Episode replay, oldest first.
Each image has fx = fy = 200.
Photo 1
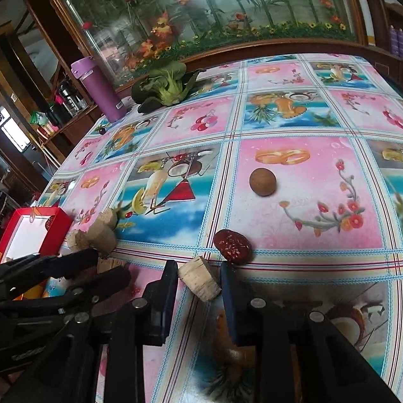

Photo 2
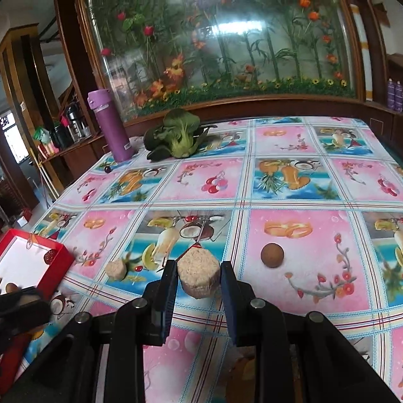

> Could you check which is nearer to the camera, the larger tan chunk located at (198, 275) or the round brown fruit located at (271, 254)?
I'd say the larger tan chunk.
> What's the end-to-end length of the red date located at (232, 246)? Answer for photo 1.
Somewhere around 0.030 meters.
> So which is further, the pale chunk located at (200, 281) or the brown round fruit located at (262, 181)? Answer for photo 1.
The brown round fruit lies farther out.
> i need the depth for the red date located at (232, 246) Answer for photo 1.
Maybe 0.124 meters.
